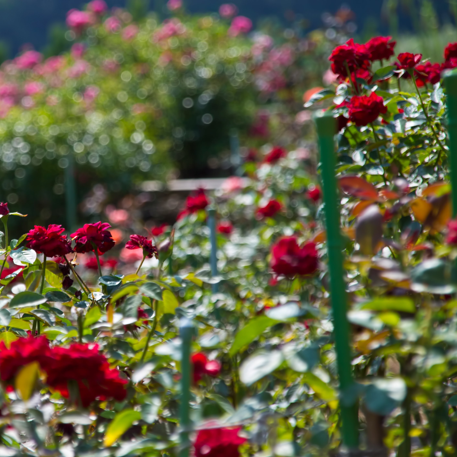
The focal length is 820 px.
<question>how far the red flower cluster located at column 65, row 367 from the green leaf located at column 390, row 304</question>
<answer>Around 1.6 ft.</answer>
